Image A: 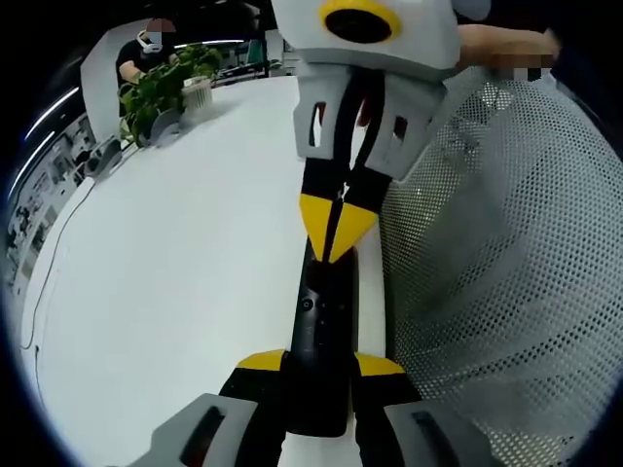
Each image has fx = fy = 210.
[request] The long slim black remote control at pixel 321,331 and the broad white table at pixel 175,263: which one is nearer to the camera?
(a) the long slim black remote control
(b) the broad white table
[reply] a
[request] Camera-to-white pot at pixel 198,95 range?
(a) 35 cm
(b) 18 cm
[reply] a
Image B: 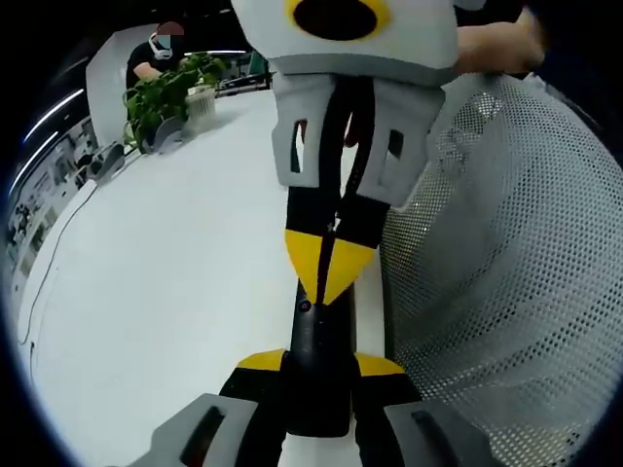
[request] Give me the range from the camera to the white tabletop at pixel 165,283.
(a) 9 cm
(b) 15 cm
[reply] b
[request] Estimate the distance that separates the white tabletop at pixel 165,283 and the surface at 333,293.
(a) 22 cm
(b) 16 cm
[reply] b
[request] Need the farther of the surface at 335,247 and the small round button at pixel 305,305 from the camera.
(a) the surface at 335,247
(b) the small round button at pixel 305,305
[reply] b
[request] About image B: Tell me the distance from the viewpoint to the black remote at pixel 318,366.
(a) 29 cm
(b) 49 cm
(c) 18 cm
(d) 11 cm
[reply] d
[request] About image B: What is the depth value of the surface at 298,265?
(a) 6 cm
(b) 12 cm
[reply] b
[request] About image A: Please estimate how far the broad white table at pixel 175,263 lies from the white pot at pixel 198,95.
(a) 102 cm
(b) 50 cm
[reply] b
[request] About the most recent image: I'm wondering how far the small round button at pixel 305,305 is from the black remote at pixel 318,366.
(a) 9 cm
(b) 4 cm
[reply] b
